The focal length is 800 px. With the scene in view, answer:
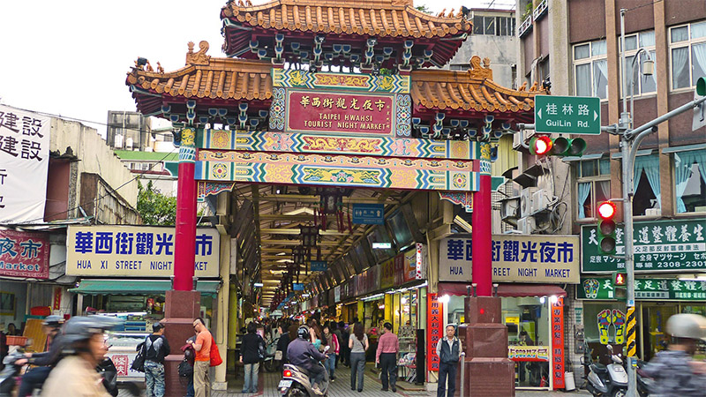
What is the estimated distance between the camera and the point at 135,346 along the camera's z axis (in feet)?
66.4

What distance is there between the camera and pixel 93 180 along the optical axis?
28000 millimetres

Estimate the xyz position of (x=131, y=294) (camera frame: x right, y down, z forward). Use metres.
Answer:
(-6.07, 2.62, 21.83)

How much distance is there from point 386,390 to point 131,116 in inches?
2383

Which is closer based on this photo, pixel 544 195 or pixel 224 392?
pixel 224 392

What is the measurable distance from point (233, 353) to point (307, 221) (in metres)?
6.67

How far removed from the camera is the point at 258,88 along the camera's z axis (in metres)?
18.4

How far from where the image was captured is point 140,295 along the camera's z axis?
2464 cm

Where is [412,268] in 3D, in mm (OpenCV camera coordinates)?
(1668, 1965, 22359)

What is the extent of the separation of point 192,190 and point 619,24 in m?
13.9

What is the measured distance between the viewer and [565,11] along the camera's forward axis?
2488cm

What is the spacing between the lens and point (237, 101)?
17516 millimetres

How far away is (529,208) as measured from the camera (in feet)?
85.4

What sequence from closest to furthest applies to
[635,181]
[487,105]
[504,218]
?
[487,105], [635,181], [504,218]

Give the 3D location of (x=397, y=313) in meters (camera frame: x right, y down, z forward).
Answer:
(1.54, 3.99, 27.66)

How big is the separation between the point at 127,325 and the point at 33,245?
405 cm

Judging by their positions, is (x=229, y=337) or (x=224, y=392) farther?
(x=229, y=337)

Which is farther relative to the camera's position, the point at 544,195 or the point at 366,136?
the point at 544,195

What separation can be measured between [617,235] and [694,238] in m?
2.09

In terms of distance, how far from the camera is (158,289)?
20.6m

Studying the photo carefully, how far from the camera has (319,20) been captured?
60.4ft

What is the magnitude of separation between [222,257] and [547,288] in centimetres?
880

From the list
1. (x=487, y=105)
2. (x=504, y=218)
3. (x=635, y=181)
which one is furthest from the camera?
(x=504, y=218)
